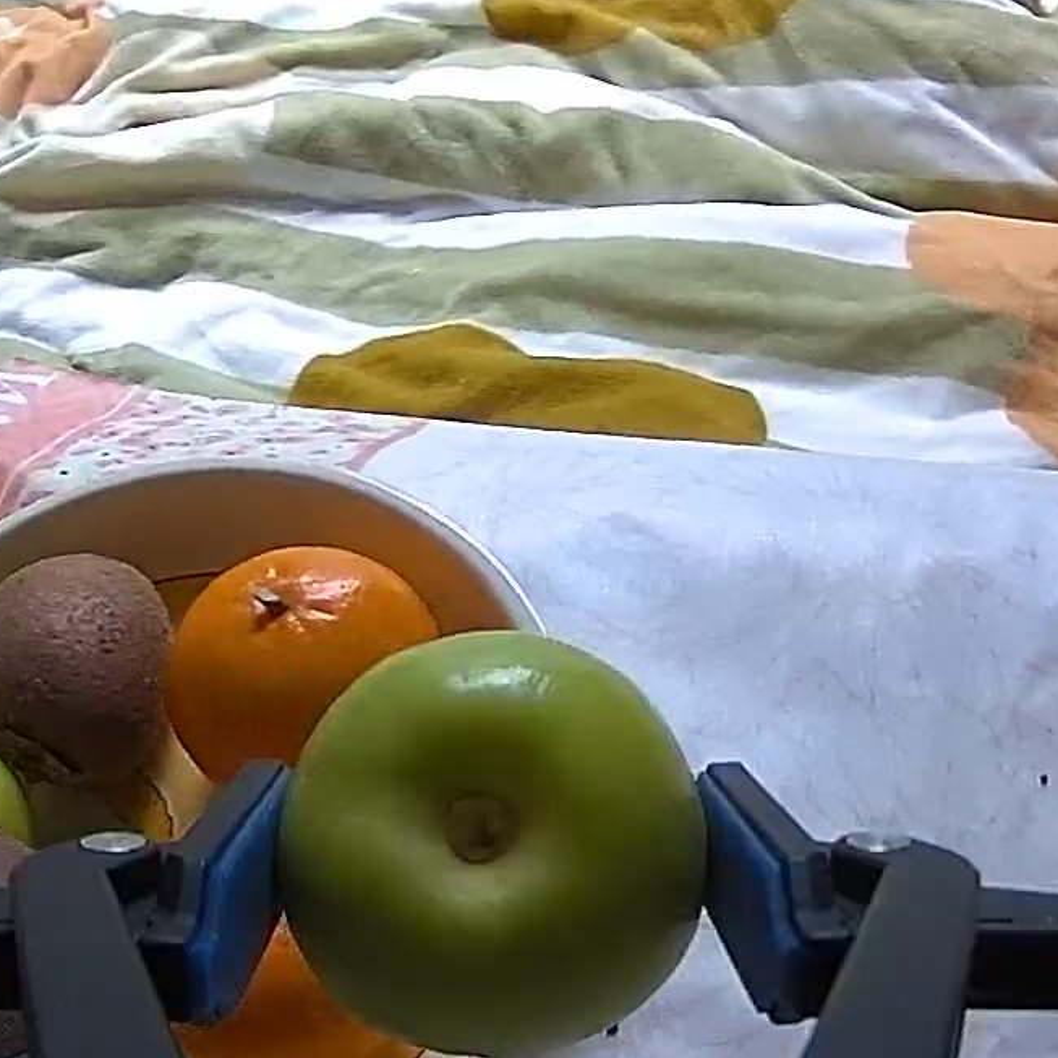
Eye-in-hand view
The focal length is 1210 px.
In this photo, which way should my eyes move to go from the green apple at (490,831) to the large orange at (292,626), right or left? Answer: left
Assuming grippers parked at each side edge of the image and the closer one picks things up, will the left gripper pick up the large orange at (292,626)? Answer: yes
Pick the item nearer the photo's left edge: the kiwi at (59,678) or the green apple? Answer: the kiwi
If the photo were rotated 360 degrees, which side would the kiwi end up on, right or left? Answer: left
